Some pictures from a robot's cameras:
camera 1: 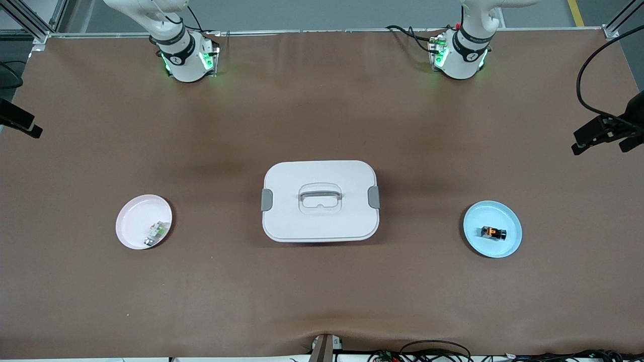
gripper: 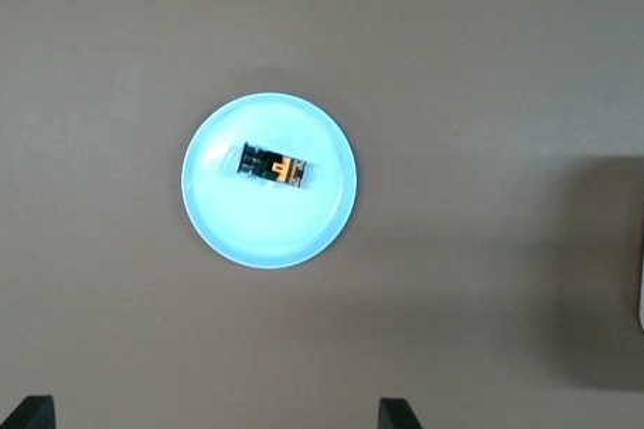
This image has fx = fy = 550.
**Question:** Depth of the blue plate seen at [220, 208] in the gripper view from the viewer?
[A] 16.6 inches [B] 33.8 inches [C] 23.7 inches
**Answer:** [C]

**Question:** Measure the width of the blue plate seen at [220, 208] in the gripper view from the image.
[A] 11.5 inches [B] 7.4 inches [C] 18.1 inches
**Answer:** [B]

